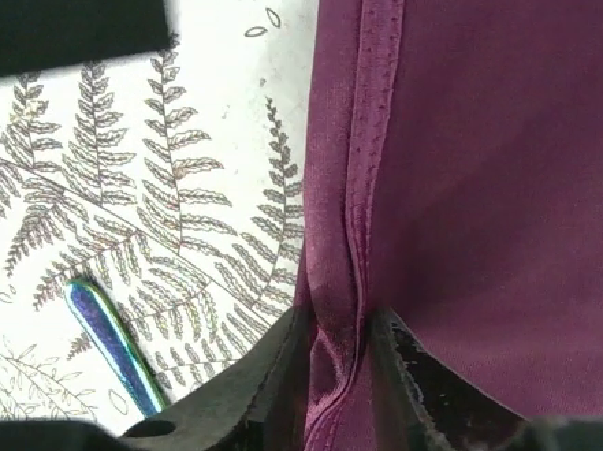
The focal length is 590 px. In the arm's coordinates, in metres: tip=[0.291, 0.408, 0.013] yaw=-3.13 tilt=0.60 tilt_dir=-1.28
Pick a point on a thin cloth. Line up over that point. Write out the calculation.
Thin cloth: pixel (531, 34)
Spot straight below the gripper: (338, 319)
Gap right in the picture ≈ 0.042 m
Gap up in the picture ≈ 0.068 m
Picture right, in the arm's axes = (cos(yaw), sin(yaw)) = (cos(-3.13), sin(-3.13)) = (-1.000, -0.012)
Picture up, in the arm's axes = (-sin(yaw), cos(yaw)) = (0.012, -1.000)
Move = gap right · picture right + gap up · picture up = 0.042 · (-1.000, -0.012) + 0.068 · (0.012, -1.000) = (-0.041, -0.069) m
Target = tip + move = (0.291, 0.408) + (-0.041, -0.069) = (0.250, 0.339) m
Distance to move = √((-0.041)² + (-0.069)²) = 0.080 m
Lined up already (within 0.02 m)? 0.080 ≥ 0.02, so no
